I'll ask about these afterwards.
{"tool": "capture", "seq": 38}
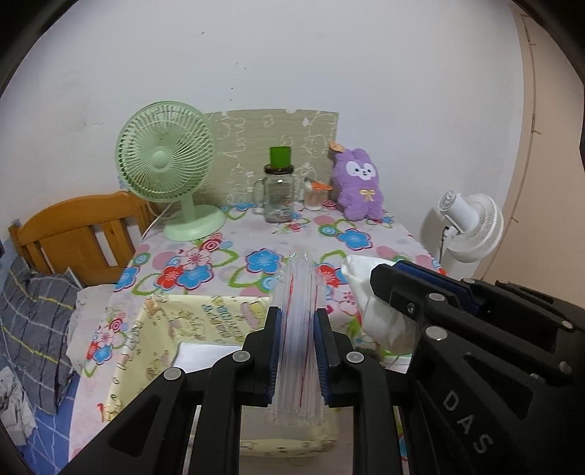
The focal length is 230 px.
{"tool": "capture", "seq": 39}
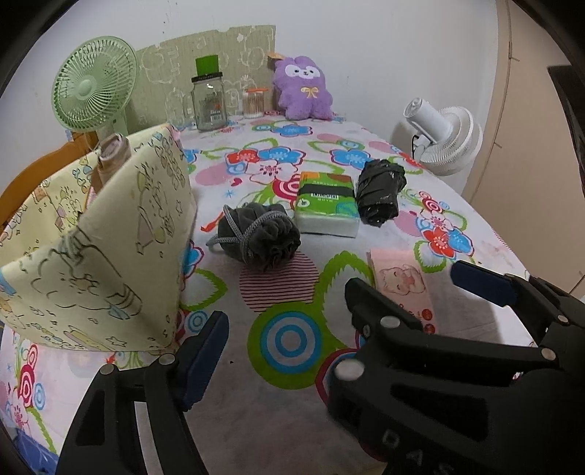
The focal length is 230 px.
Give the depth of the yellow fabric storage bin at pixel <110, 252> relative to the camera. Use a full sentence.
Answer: From where the picture was taken, the yellow fabric storage bin at pixel <110, 252> is about 0.069m away.
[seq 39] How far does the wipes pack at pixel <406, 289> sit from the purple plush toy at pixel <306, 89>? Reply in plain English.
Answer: Straight-line distance, the purple plush toy at pixel <306, 89> to the wipes pack at pixel <406, 289>: 0.515m.
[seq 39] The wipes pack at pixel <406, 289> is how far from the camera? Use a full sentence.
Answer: Along the camera's viewing axis, the wipes pack at pixel <406, 289> is 0.143m out.
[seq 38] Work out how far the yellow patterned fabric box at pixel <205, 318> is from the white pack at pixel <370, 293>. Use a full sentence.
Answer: Between the yellow patterned fabric box at pixel <205, 318> and the white pack at pixel <370, 293>, the distance is 0.194m.
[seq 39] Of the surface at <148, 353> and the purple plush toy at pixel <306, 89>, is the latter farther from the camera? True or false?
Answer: true
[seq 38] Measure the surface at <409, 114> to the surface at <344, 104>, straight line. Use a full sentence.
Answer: The actual distance between the surface at <409, 114> and the surface at <344, 104> is close to 0.243m.
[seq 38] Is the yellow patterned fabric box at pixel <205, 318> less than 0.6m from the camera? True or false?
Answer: true
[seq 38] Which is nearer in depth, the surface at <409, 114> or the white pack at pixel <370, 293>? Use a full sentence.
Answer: Of the surface at <409, 114> and the white pack at pixel <370, 293>, the camera is closer to the white pack at pixel <370, 293>.
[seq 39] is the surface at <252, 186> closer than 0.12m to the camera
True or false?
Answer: false
